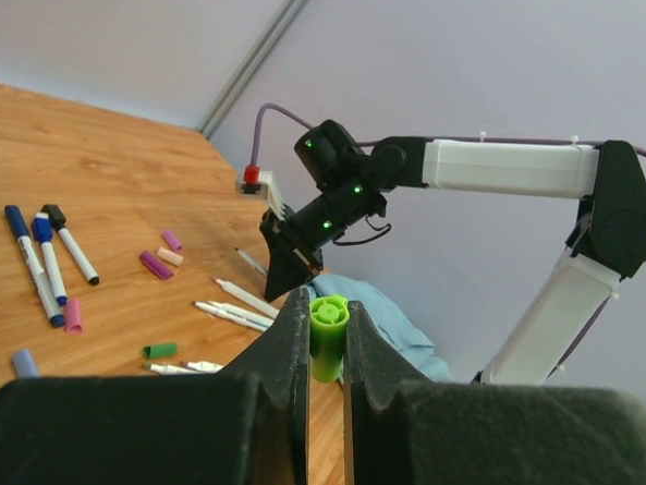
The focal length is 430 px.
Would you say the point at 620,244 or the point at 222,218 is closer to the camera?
the point at 620,244

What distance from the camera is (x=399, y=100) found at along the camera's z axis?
32.73 inches

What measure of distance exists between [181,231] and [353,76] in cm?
48.8

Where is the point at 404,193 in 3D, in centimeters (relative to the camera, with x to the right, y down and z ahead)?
(16.2, -9.7, 84.4)

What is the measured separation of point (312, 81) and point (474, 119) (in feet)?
1.12

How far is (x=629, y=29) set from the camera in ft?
2.23

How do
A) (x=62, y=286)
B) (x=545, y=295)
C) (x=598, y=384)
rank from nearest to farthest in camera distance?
(x=62, y=286)
(x=545, y=295)
(x=598, y=384)

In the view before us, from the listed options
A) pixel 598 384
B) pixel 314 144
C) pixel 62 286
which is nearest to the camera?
pixel 62 286

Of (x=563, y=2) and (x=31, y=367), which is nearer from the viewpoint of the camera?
(x=31, y=367)

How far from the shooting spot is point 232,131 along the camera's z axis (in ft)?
3.20

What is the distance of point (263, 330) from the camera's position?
53.7 centimetres

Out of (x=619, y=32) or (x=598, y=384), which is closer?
(x=619, y=32)

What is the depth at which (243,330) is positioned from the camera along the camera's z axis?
0.52 metres

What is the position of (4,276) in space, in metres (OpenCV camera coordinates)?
(-0.268, 0.028, 0.358)

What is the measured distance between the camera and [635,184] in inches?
16.08

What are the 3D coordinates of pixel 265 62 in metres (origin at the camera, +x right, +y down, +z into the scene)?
(-0.125, -0.389, 0.929)

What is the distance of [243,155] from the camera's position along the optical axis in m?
0.97

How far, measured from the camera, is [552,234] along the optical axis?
74.9 centimetres

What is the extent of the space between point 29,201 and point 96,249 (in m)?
0.08

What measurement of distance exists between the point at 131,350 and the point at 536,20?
2.636 ft

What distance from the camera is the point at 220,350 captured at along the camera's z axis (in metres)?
0.47

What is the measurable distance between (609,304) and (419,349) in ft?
1.10

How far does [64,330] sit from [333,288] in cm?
43.2
